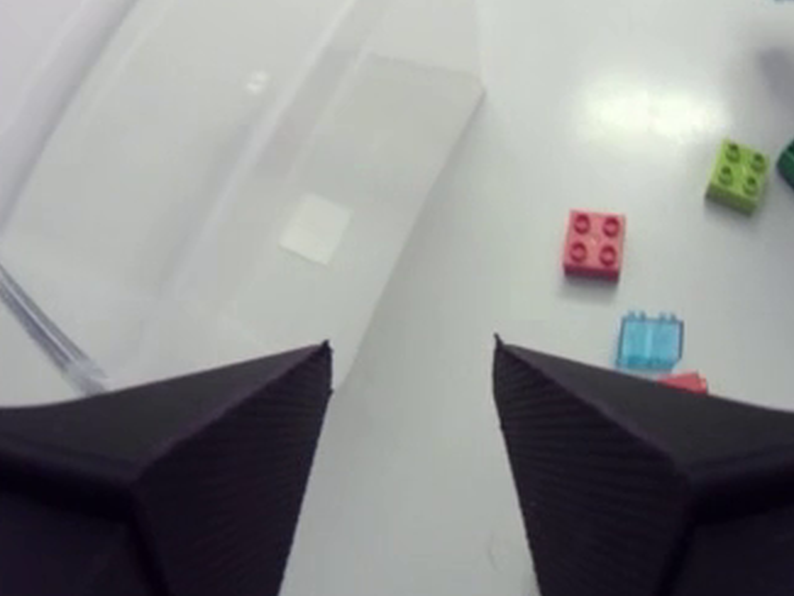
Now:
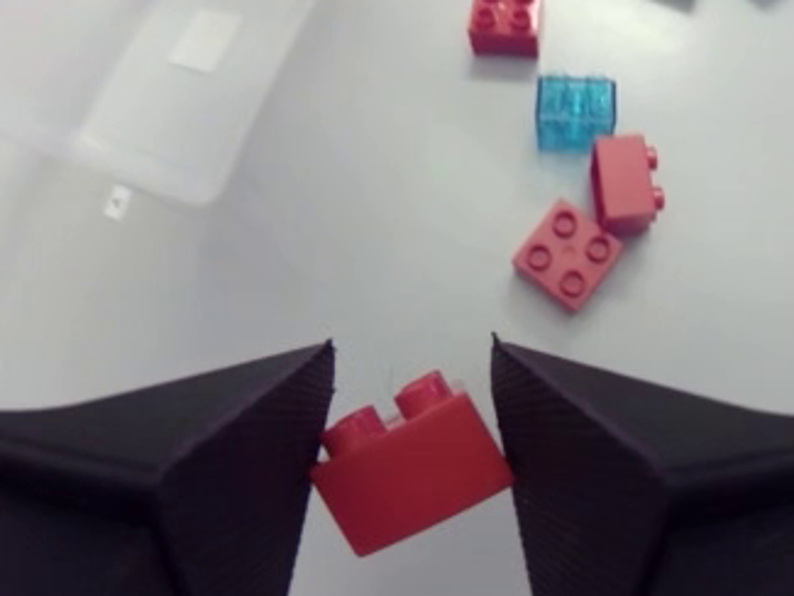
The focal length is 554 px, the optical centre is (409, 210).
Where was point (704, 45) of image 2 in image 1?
[755, 265]
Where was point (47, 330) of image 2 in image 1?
hidden
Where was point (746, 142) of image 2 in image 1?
[781, 353]
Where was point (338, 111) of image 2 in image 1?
[447, 318]
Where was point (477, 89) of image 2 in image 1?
[567, 307]
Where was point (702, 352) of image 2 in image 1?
hidden
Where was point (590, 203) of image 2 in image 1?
hidden
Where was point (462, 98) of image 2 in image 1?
[554, 316]
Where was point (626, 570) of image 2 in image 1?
on the gripper
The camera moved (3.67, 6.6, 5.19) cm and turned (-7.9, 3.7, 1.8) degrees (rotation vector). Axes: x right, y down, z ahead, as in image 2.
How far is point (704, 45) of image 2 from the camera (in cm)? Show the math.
In image 1: (755, 265)
Lens distortion: too large to triangulate
Estimated depth ≈ 22.8 cm
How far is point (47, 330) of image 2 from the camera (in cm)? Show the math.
In image 1: hidden, so can't triangulate
Estimated depth ≈ 27.5 cm
